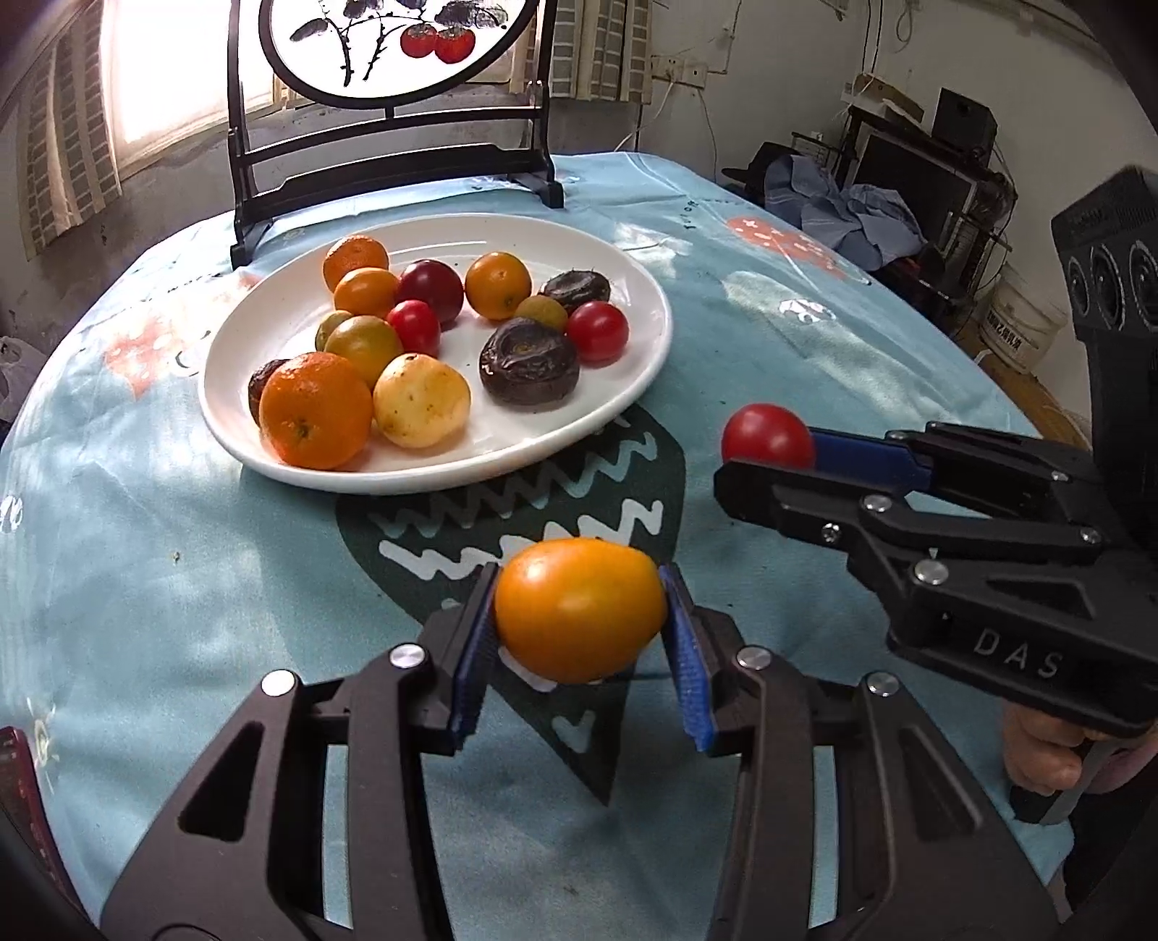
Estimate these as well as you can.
Operator: Would the tomato near (761, 433) have to shift to the right or to the left to be centred horizontally in the shot?
Robot: left
Operator: Given a maximum jaw aperture of 20 mm, is the dark fruit near (528, 364) narrow enough to be grasped between the jaws? Write 1 for yes and 0 for no.
Robot: 0
Operator: Give the horizontal direction the white plate near (275, 321) has to move in to be centred in the image.
Robot: right
Operator: Pick the white plate near (275, 321) as your reference: is the dark fruit near (528, 364) to the left or to the right in the frame?
Robot: right
Operator: camera-relative depth of the tomato near (761, 433) versus the dark fruit near (528, 364): closer or farther?
Robot: closer
Operator: Relative to where the white plate near (275, 321) is, is the tomato near (761, 433) closer to the lens or farther from it?
Robot: closer
